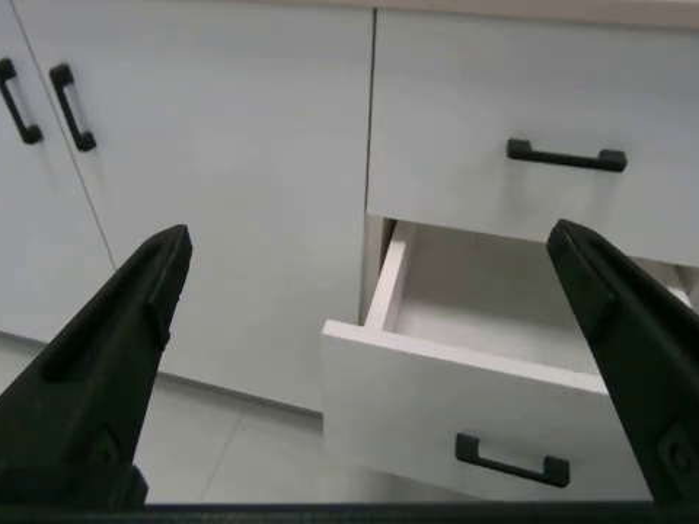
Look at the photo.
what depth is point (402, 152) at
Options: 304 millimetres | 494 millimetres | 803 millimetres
494 millimetres

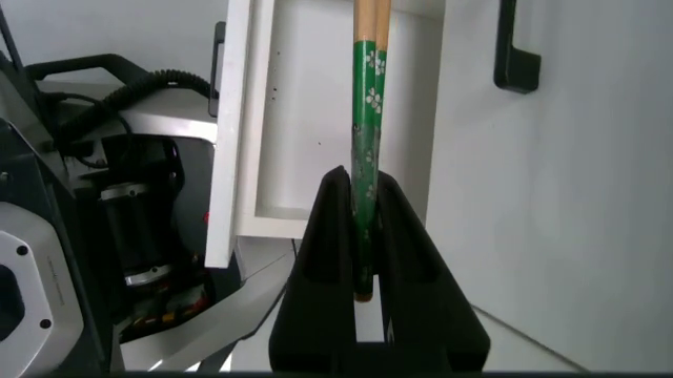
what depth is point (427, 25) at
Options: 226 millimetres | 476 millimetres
476 millimetres

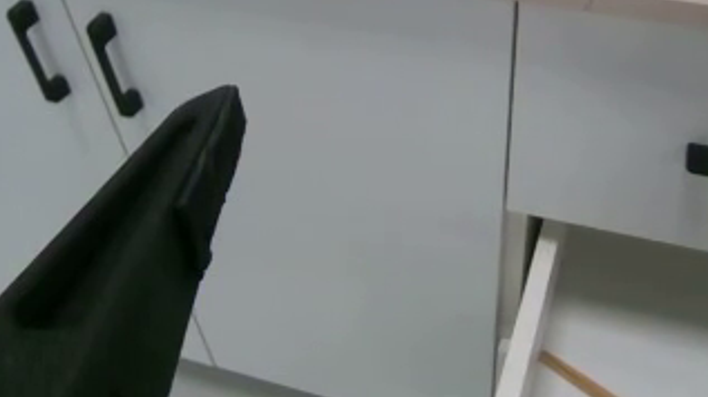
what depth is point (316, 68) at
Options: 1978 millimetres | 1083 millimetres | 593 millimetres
593 millimetres

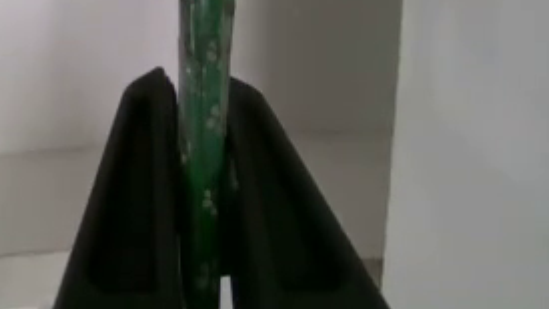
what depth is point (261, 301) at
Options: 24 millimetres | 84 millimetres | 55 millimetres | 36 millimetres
84 millimetres

